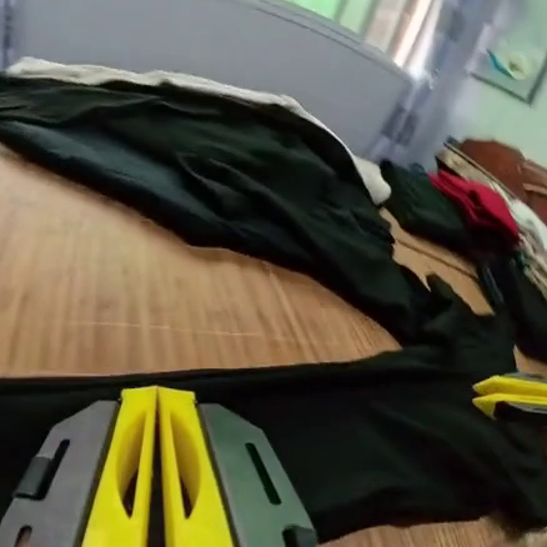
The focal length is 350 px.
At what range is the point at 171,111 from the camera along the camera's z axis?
3.323 ft

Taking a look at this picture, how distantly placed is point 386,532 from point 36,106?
1.264m

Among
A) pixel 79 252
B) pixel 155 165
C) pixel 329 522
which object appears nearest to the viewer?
pixel 329 522

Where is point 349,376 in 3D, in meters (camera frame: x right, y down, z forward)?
(0.118, 0.145, 0.524)

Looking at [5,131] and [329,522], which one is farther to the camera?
[5,131]

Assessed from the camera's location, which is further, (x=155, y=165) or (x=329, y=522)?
(x=155, y=165)

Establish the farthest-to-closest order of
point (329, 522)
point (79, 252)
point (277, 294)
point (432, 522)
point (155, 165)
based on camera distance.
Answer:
1. point (155, 165)
2. point (277, 294)
3. point (79, 252)
4. point (432, 522)
5. point (329, 522)

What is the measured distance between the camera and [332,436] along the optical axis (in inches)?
17.14

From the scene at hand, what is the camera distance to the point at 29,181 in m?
0.672

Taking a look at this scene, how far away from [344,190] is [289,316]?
65.2cm

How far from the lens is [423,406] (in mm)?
573

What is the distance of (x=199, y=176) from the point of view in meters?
0.775

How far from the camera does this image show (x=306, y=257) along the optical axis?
0.778 m

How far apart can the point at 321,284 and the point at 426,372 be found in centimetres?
28.2

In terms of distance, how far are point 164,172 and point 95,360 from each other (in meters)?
0.556

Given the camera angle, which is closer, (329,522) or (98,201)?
(329,522)

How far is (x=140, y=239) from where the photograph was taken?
0.646 m

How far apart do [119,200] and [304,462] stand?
636 millimetres

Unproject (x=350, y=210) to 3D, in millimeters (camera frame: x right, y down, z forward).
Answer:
(226, -188, 1074)

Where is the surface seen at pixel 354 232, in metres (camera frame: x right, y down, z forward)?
(0.211, -0.111, 0.962)

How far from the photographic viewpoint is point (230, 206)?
744mm

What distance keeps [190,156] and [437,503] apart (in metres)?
0.844

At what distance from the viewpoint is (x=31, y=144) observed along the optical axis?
74.1 centimetres
